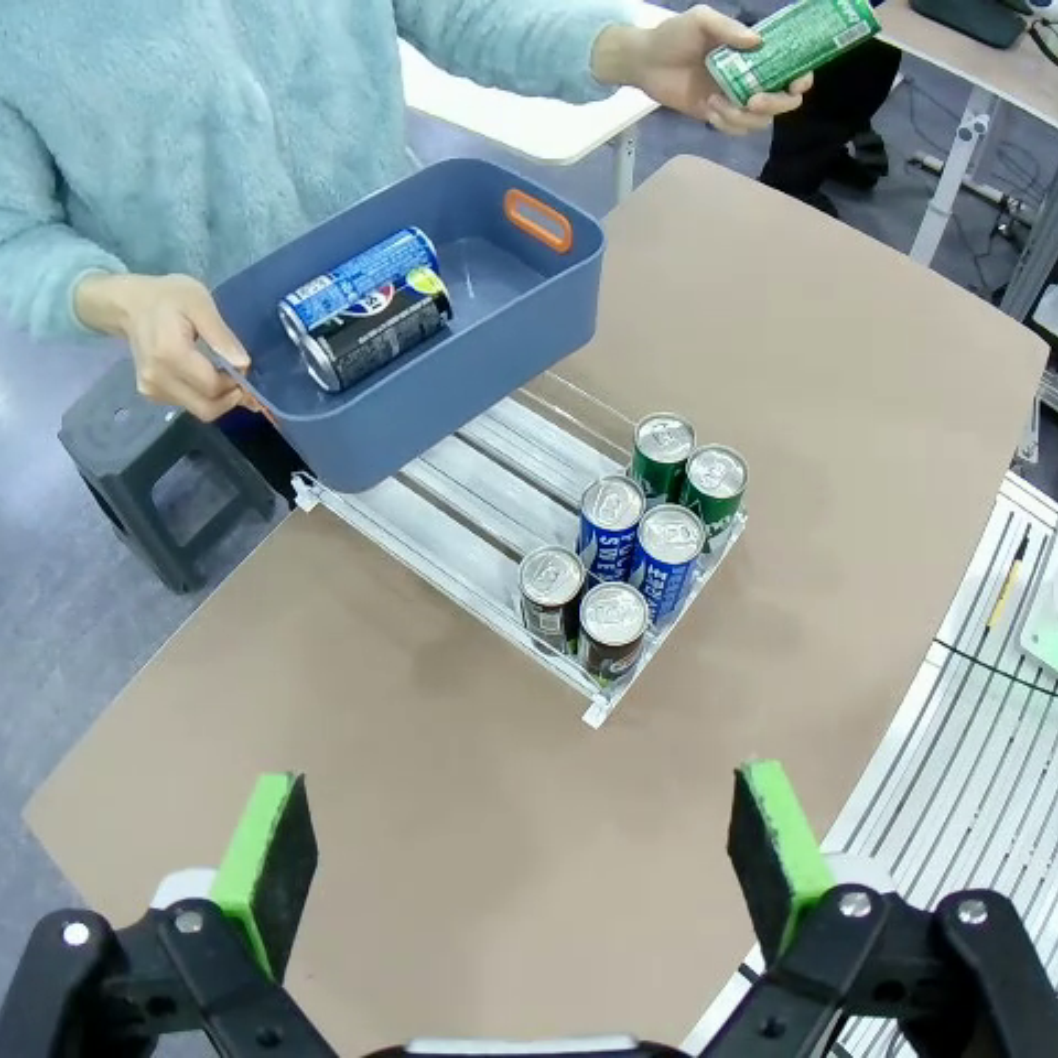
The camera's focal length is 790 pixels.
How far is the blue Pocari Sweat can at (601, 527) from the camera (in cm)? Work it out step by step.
True size: about 4.5 cm
Opposite edges: (580, 523), (636, 534)
Size in the image = sqrt((636 - 580)^2 + (534 - 523)^2) = 57 px
Distance from the camera = focal length * true size / size in the image = 790 * 4.5 / 57 = 62.4 cm
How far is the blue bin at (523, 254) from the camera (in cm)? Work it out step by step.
True size: about 30.5 cm
Opposite edges: (265, 405), (577, 209)
Size in the image = sqrt((577 - 265)^2 + (405 - 209)^2) = 368 px
Distance from the camera = focal length * true size / size in the image = 790 * 30.5 / 368 = 65.5 cm
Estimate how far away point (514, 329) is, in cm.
57.9
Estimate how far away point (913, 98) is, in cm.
271.9
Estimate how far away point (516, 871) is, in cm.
62.1
